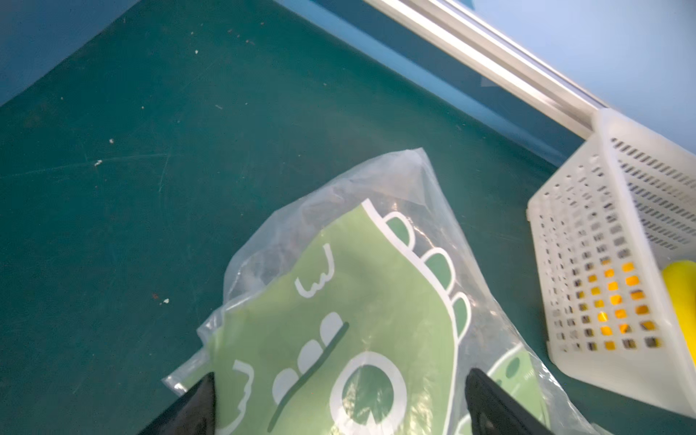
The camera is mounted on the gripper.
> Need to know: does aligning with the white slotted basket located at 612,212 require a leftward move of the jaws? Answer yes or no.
no
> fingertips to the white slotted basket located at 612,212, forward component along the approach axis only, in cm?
12.3 cm
